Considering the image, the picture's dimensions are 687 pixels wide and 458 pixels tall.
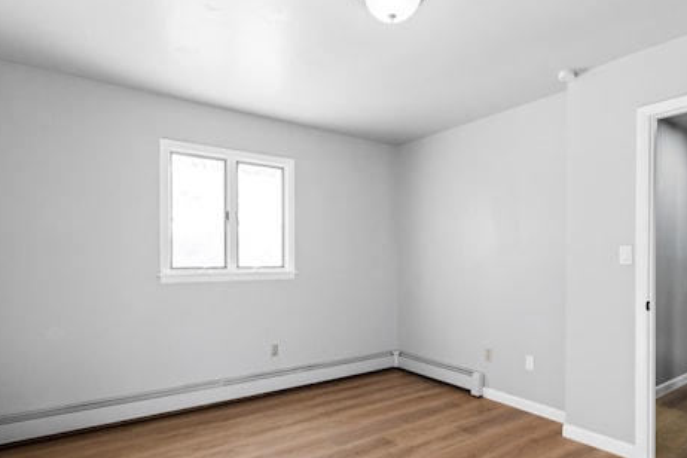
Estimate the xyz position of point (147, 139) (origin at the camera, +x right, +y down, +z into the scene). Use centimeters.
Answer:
(-152, -70, 371)

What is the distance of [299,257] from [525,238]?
6.99 ft

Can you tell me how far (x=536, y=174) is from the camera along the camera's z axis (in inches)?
138

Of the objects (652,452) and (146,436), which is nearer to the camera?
(652,452)

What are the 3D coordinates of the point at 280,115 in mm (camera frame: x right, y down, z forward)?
(-557, -1025, 4197)

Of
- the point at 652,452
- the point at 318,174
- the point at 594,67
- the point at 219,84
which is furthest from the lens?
the point at 318,174

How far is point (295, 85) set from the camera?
3.47 metres

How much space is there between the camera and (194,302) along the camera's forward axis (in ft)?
12.4

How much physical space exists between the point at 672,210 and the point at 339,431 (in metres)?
3.78

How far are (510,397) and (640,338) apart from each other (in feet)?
4.46

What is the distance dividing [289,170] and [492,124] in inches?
77.0

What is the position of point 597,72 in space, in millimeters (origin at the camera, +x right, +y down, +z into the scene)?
(1693, -1039, 2888)

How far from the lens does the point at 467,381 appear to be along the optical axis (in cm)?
392

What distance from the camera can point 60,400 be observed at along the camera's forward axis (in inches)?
127

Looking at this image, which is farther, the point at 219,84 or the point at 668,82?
the point at 219,84

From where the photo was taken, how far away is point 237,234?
4.12 metres

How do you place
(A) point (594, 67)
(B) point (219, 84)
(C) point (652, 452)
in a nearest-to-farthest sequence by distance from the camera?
(C) point (652, 452)
(A) point (594, 67)
(B) point (219, 84)

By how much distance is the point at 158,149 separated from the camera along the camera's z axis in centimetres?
375

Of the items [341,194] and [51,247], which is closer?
[51,247]

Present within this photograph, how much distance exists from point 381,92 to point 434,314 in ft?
7.45

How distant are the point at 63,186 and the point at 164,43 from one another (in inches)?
51.7

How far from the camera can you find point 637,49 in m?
2.65

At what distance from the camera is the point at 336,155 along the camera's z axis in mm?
4724
